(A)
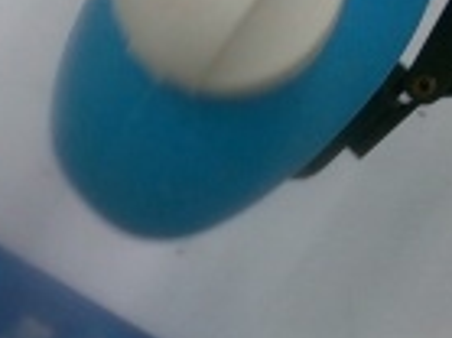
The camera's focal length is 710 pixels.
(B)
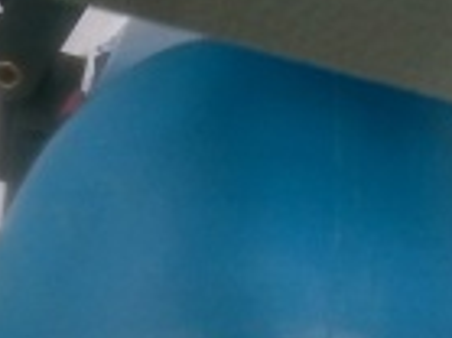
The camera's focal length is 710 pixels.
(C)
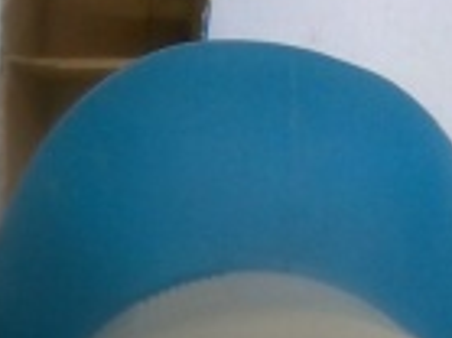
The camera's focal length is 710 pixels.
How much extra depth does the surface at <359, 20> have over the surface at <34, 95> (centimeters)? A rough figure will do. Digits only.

15

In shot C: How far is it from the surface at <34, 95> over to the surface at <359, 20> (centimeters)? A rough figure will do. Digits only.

25

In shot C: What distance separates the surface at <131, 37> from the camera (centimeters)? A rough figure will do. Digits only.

50

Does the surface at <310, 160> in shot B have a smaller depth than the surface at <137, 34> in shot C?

Yep

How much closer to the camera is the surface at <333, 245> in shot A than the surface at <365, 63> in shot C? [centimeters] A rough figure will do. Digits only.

12

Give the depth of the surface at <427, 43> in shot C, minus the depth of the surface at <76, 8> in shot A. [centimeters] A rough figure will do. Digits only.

14

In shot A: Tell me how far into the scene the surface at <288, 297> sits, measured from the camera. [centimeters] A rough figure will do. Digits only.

41

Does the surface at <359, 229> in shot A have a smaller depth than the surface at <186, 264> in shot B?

Nope

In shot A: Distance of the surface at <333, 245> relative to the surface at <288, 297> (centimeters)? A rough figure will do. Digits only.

4

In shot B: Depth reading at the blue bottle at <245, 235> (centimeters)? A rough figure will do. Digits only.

7

